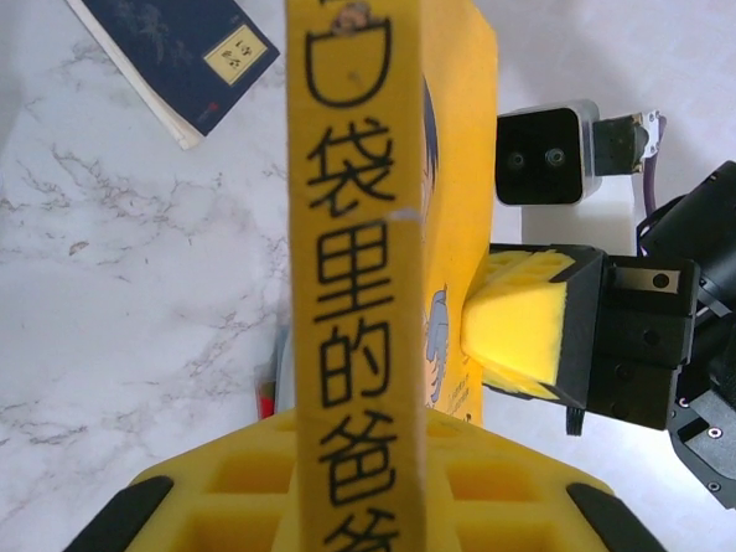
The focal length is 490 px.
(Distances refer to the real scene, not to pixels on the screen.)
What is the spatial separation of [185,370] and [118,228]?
4.20 inches

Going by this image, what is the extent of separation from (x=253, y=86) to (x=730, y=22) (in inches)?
19.64

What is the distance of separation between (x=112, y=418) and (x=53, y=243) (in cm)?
10.8

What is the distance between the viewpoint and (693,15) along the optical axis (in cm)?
51.4

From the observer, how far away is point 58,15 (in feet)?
1.035

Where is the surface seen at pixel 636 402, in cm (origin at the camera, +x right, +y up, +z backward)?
(10.4, -4.9, -18.6)

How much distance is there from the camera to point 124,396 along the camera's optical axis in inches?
11.63

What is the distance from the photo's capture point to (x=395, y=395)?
0.049 meters

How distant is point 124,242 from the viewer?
0.320m

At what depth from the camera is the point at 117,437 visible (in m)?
0.285

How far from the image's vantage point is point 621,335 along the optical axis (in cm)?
19.2

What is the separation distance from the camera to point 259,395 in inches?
15.76

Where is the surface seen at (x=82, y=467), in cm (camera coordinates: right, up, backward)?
(-15.8, -10.5, -26.3)

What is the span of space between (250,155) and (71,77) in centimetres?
17.6

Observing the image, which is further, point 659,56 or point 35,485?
point 659,56

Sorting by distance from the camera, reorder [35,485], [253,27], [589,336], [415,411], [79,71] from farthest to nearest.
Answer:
[253,27] → [79,71] → [35,485] → [589,336] → [415,411]

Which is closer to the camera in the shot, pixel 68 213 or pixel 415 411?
pixel 415 411

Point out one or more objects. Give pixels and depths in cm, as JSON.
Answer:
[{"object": "navy booklet", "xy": [175, 46], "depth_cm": 38.9}]
